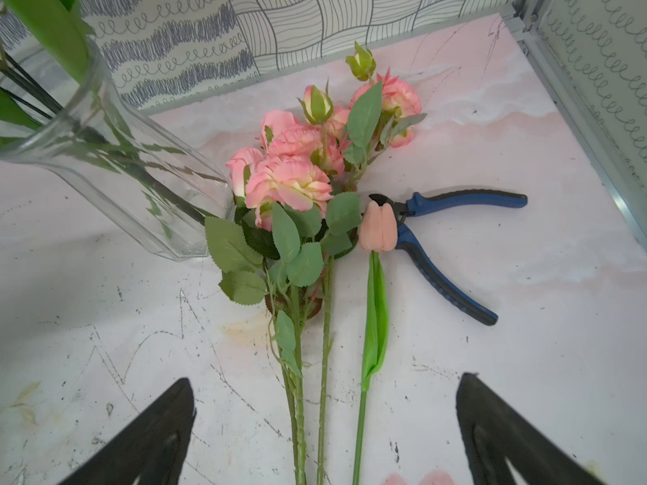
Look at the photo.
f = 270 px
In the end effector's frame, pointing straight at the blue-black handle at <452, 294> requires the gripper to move down.
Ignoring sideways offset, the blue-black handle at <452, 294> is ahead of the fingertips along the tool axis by 129 mm.
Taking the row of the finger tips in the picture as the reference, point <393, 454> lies below it.
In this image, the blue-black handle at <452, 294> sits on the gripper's right.
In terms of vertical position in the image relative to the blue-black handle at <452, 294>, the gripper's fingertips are further down.
